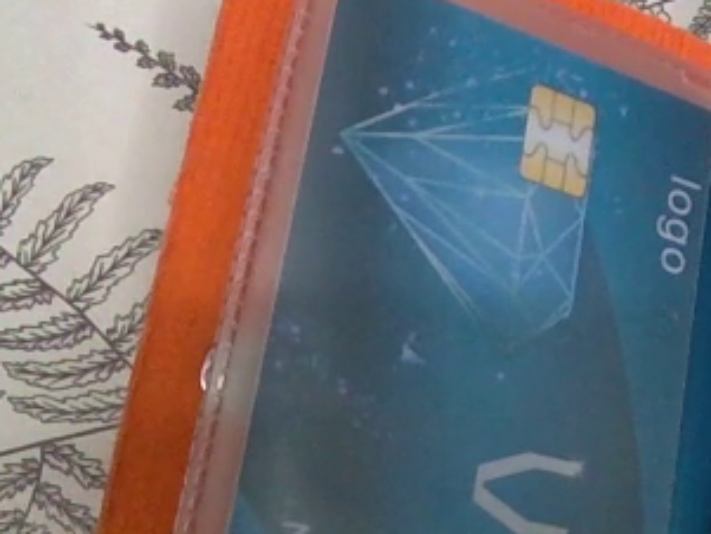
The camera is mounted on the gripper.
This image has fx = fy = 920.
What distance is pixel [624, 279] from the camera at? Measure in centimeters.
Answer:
approximately 9.7 cm
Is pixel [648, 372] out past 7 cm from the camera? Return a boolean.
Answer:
true
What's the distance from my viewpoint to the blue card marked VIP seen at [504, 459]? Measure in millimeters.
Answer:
approximately 89 mm
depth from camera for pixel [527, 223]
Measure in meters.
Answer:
approximately 0.095 m
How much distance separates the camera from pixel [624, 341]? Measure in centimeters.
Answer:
approximately 9.6 cm
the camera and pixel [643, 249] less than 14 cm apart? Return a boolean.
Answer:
true
